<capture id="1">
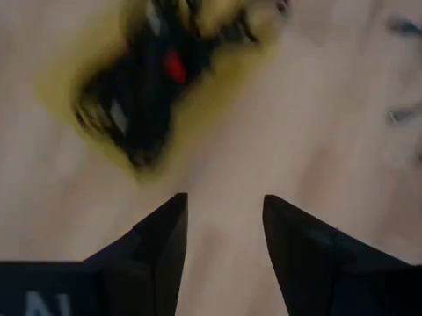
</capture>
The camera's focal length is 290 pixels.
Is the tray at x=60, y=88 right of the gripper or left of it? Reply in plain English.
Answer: Measured against the claw, the tray at x=60, y=88 lies left.
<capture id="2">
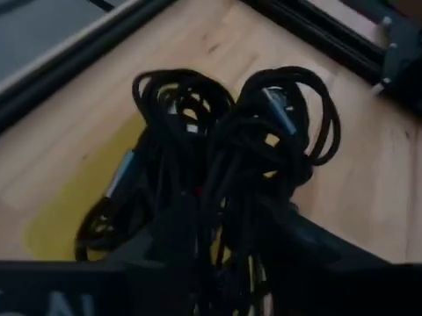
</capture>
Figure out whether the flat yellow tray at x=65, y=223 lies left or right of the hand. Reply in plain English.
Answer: Relative to the end effector, the flat yellow tray at x=65, y=223 falls on the left.
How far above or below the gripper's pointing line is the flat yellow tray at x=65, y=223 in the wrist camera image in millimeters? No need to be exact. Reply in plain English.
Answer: The up/down move of the end effector in its own frame that lines it up with the flat yellow tray at x=65, y=223 is 65 millimetres down.
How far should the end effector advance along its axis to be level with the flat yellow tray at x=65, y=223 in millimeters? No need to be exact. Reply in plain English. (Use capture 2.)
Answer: The fingertips would draw even with the flat yellow tray at x=65, y=223 after a forward move of 93 millimetres.
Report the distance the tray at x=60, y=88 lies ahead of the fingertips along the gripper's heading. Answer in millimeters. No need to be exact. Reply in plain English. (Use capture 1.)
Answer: Depth-wise, along the approach, the tray at x=60, y=88 lies in front of the fingers by 183 millimetres.
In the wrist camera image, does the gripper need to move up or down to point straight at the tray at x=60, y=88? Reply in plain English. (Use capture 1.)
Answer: To aim directly at the tray at x=60, y=88, the end effector must shift, in its own camera frame, up.
